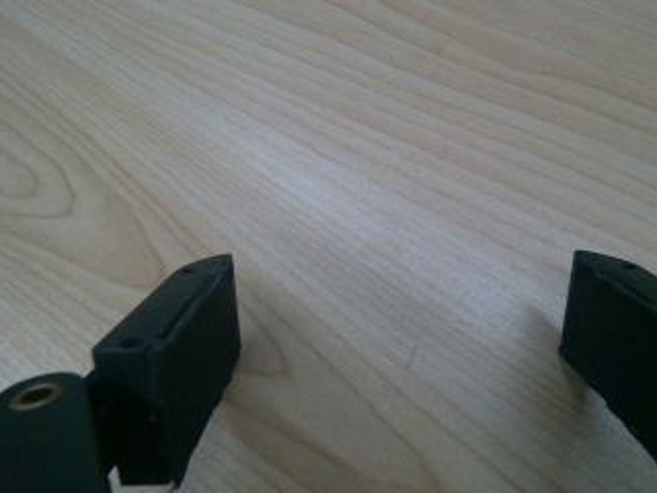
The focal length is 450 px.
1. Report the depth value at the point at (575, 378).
Around 10.0 centimetres.
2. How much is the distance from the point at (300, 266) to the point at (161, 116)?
approx 7.2 centimetres
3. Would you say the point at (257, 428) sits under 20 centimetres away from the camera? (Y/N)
Y.
